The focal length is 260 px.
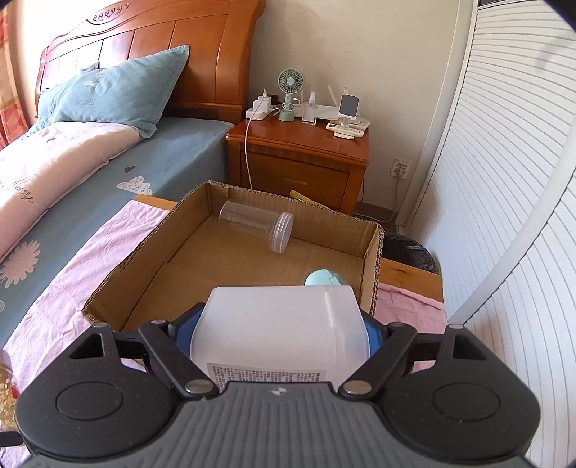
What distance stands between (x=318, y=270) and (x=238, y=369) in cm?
22.4

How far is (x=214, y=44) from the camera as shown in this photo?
0.809 m

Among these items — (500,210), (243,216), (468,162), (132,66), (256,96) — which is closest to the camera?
(243,216)

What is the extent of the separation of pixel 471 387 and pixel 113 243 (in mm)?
451

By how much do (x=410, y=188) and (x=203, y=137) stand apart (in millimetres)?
962

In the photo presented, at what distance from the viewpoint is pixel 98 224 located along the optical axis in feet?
1.724

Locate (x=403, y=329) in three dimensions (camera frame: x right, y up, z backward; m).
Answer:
(0.045, -0.030, -0.087)

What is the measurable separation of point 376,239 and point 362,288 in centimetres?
6.2

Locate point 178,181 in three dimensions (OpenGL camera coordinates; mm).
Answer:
(-283, 186, -707)

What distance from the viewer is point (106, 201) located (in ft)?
1.922

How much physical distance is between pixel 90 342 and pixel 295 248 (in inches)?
12.40

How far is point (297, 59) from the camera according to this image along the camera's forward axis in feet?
3.047

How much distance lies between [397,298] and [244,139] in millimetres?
712

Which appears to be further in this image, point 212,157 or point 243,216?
point 212,157

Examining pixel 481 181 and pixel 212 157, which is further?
pixel 212 157

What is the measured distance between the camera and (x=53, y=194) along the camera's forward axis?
0.538 m

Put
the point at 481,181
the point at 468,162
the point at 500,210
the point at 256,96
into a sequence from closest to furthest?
the point at 500,210
the point at 481,181
the point at 468,162
the point at 256,96

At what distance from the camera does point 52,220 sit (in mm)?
514

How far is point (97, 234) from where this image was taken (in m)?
0.384

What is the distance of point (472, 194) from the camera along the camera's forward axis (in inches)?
25.29

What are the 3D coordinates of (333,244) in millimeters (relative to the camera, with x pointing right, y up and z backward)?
(76, 3, -369)

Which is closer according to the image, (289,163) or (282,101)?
(289,163)

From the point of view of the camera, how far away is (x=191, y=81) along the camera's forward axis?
917 mm
